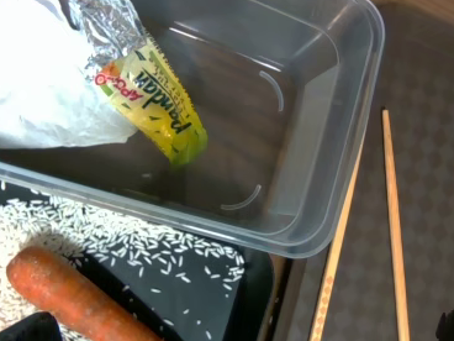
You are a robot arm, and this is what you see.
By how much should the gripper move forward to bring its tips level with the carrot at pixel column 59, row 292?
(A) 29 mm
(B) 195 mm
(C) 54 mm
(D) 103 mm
(D)
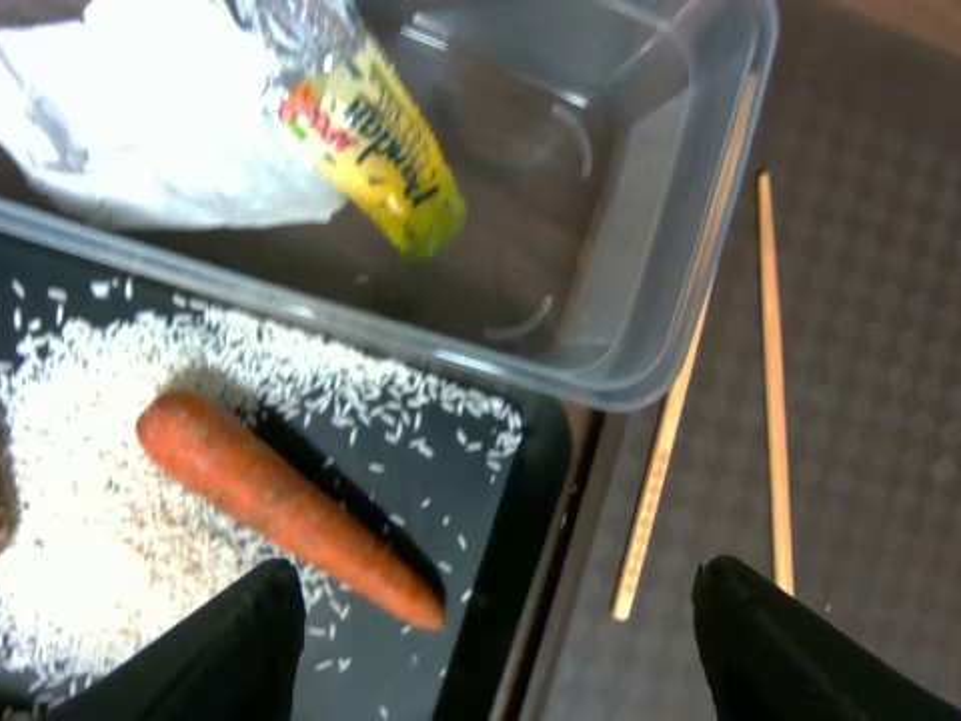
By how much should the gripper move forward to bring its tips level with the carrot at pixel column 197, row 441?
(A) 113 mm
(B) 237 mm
(A)
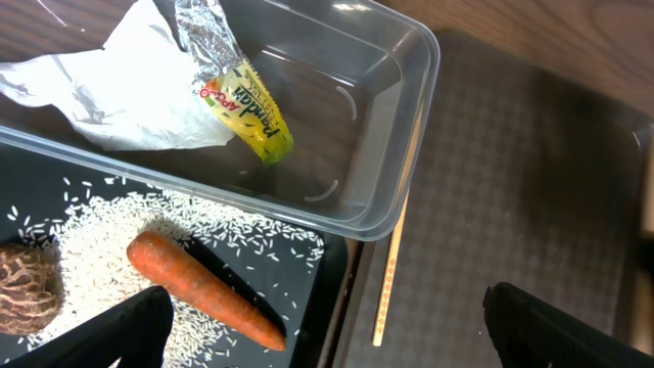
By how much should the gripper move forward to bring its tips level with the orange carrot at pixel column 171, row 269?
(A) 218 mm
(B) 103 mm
(B)
